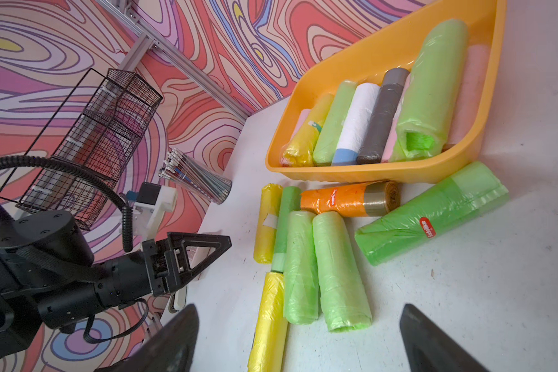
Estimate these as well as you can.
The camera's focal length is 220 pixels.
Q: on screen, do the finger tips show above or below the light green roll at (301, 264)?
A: below
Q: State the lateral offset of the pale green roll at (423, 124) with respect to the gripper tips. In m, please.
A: 0.122 m right
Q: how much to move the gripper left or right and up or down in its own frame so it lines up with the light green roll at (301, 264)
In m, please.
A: 0.002 m right, 0.133 m down
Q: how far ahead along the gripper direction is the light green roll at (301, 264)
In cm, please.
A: about 16.9 cm
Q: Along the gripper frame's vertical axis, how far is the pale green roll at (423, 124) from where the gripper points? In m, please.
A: 0.049 m up
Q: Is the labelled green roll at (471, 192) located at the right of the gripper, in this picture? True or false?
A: true
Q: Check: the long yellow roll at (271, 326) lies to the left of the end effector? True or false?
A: true
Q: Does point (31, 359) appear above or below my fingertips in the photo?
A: below
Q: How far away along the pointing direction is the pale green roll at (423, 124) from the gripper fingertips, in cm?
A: about 15.8 cm
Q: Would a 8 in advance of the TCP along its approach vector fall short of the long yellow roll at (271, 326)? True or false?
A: false
